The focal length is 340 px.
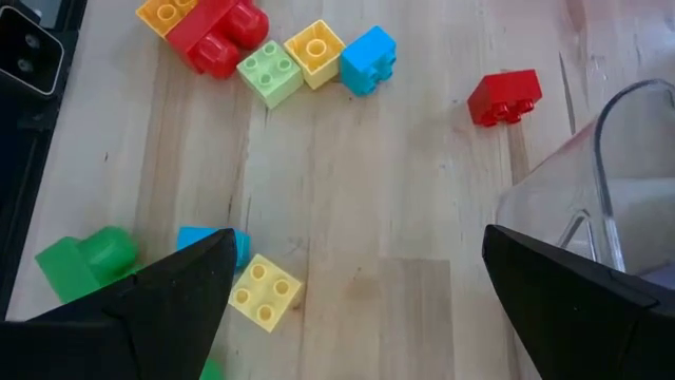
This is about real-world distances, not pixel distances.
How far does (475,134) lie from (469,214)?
0.184 ft

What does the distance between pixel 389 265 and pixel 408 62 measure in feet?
0.474

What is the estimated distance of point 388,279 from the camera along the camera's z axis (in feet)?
0.693

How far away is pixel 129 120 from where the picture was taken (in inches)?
9.51

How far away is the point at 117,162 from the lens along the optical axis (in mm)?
234

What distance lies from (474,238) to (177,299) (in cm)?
18.7

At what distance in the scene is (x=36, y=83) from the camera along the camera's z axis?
0.224 metres

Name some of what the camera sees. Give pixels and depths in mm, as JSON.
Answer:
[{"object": "red block", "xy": [504, 97], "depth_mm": 206}, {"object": "yellow block", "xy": [264, 290], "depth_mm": 192}, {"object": "blue block", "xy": [368, 58], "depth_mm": 215}]

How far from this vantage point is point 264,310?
188 mm

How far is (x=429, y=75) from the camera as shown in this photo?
0.246m

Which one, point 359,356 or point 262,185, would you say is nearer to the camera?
point 359,356

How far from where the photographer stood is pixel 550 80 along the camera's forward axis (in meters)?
0.242

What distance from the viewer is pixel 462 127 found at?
9.26 inches

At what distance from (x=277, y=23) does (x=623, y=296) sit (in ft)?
0.864

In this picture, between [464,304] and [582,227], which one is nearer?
[582,227]

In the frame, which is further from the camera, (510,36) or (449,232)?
(510,36)

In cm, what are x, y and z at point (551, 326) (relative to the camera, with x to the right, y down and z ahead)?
(5.0, 3.2, 7.9)

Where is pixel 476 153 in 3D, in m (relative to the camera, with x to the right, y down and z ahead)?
(0.094, -0.024, 0.230)
